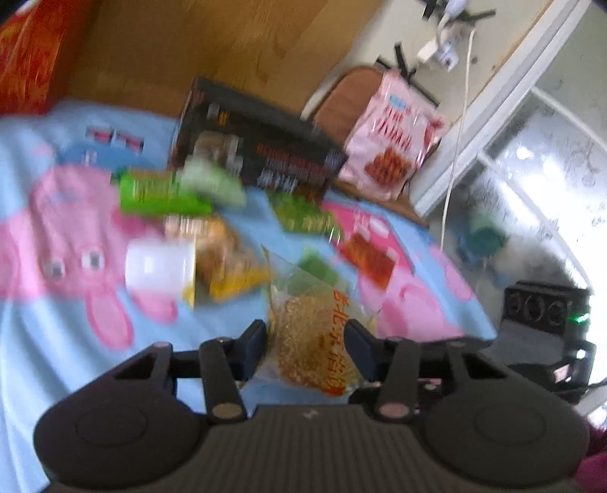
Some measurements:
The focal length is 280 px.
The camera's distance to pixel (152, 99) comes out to 0.335 meters.
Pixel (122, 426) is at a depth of 0.046 meters.
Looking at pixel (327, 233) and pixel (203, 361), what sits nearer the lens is pixel (203, 361).
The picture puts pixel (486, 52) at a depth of 0.458 meters.
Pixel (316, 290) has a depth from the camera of 0.164 meters.
